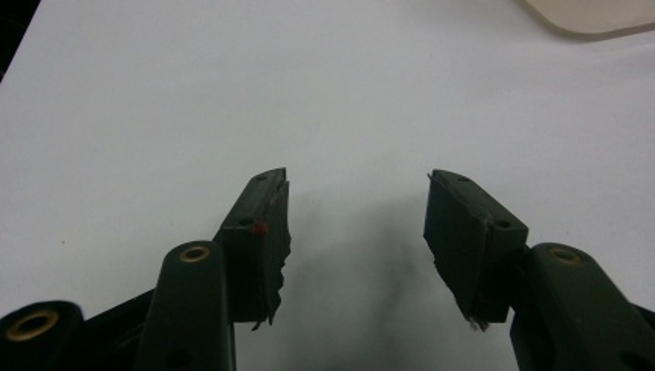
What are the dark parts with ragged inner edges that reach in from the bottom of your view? They are the fingers of my gripper.
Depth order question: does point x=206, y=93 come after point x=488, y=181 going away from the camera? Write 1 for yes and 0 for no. 1
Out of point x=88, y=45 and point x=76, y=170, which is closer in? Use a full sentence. Of point x=88, y=45 and point x=76, y=170, the lower depth value goes to point x=76, y=170.
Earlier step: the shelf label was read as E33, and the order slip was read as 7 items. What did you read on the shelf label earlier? The shelf label read E33.
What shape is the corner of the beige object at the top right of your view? Smoothly rounded
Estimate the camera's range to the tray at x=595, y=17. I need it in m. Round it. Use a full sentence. The estimated depth of the tray at x=595, y=17 from the camera is 0.19 m.
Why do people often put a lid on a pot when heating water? A lid keeps the heat in, so the water boils sooner.
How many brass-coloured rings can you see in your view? I can see three brass-coloured rings.
